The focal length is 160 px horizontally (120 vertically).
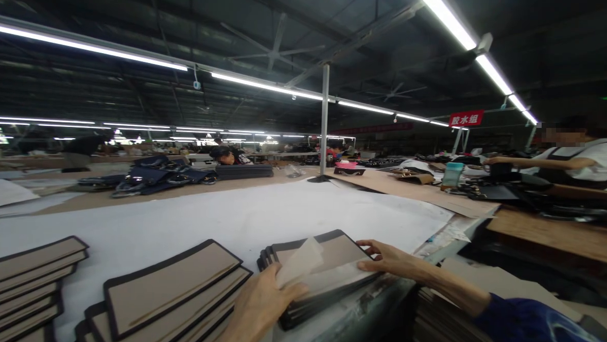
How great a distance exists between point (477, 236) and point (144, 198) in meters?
1.502

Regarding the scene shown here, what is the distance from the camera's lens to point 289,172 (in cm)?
143.5

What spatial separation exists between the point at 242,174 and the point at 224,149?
65.0 cm

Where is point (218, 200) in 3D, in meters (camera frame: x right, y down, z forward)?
(-0.417, 0.194, 0.786)

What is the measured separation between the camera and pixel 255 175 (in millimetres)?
1393

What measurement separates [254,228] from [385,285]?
0.385m

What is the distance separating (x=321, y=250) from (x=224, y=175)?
1.277 m

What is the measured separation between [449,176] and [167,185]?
1672 mm

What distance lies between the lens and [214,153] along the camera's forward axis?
1.721m

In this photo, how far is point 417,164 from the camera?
5.830 feet

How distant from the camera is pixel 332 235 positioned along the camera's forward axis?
40.6 cm

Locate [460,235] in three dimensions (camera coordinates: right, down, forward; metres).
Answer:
(0.461, 0.253, 0.458)

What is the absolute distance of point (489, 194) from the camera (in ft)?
2.499

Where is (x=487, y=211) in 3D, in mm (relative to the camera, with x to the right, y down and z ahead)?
(732, 217, 627)

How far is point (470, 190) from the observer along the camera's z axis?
2.725ft

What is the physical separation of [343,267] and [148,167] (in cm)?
144.8

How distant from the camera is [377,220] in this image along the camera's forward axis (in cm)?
54.2

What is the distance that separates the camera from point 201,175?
120.5 cm
